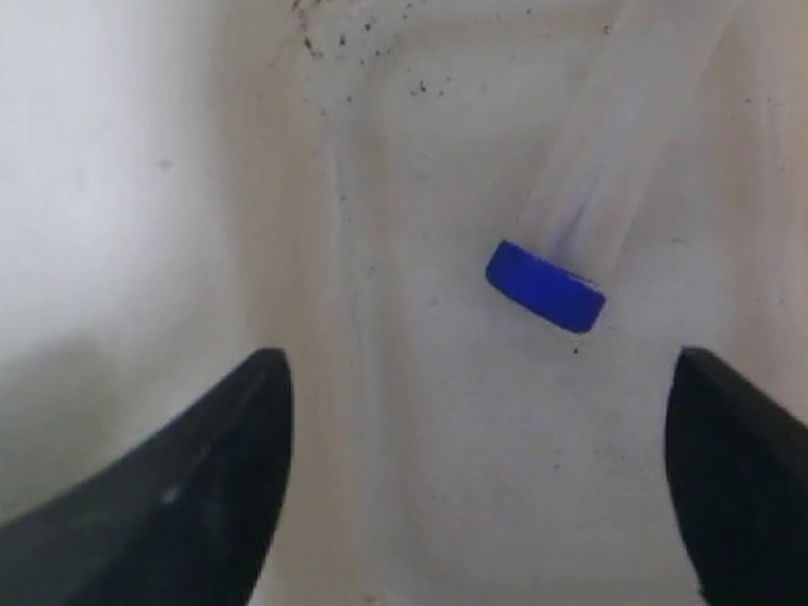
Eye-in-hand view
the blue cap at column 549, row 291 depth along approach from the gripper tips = 3.1 inches
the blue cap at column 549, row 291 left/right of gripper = right
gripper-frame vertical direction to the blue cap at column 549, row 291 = down
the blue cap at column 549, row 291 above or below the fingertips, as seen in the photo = above
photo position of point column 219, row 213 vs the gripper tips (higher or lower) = higher
